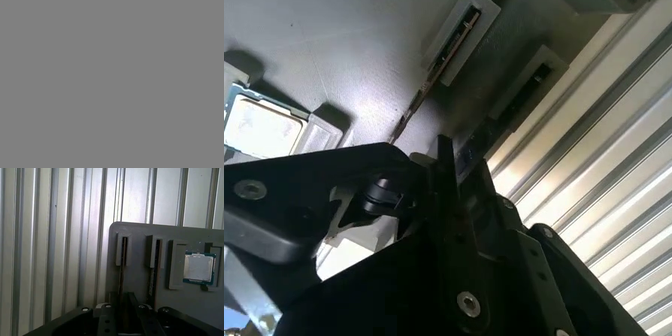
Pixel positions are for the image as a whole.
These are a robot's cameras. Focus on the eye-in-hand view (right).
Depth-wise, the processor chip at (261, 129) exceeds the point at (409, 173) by 3.2 cm.
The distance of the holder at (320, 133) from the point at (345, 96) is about 2.3 cm.
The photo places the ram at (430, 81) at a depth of 14.6 cm.
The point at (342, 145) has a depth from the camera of 15.7 cm.
